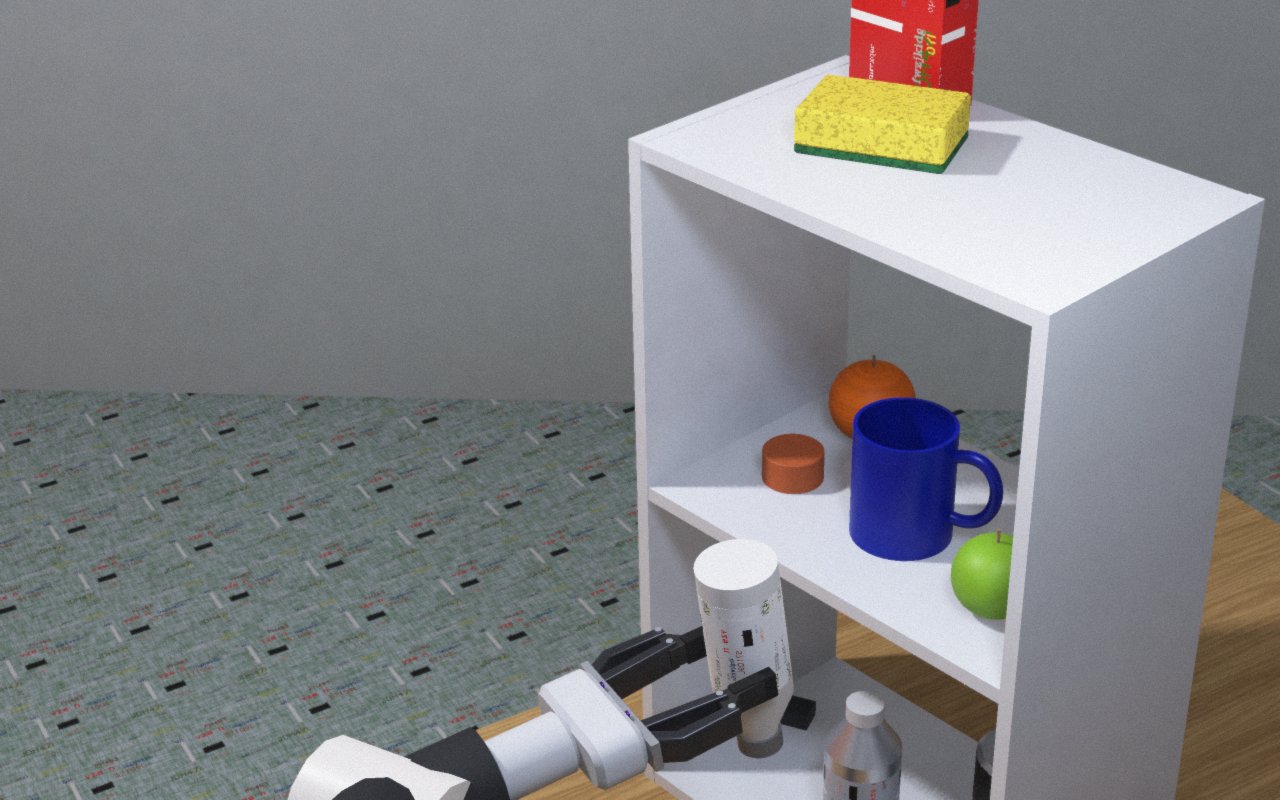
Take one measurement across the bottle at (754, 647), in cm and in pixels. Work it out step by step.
Actual size ≈ 5.1 cm
Opposite edges: (707, 654), (787, 643)
Size in pixels = sqrt((787 - 707)^2 + (654 - 643)^2) = 81 px
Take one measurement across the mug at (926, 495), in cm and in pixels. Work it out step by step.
Actual size ≈ 11.6 cm
Opposite edges: (924, 558), (930, 401)
Size in pixels = sqrt((930 - 924)^2 + (558 - 401)^2) = 157 px
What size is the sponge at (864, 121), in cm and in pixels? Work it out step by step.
Actual size ≈ 12.1 cm
Opposite edges: (795, 112), (967, 135)
Size in pixels = sqrt((967 - 795)^2 + (135 - 112)^2) = 174 px
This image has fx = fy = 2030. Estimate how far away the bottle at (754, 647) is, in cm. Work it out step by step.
Depth = focal length * actual size / size in pixels = 2030 * 5.1 / 81 = 127.8 cm
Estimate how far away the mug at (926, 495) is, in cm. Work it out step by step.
Depth = focal length * actual size / size in pixels = 2030 * 11.6 / 157 = 150.0 cm
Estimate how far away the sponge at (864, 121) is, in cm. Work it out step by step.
Depth = focal length * actual size / size in pixels = 2030 * 12.1 / 174 = 141.2 cm
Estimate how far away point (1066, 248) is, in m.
1.278
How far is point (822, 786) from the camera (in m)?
1.708
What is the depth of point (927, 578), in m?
1.469
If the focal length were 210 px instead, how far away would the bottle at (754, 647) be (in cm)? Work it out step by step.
Depth = focal length * actual size / size in pixels = 210 * 5.1 / 81 = 13.2 cm
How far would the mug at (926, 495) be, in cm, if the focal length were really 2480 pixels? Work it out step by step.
Depth = focal length * actual size / size in pixels = 2480 * 11.6 / 157 = 183.2 cm
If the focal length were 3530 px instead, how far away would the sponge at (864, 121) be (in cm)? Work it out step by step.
Depth = focal length * actual size / size in pixels = 3530 * 12.1 / 174 = 245.5 cm
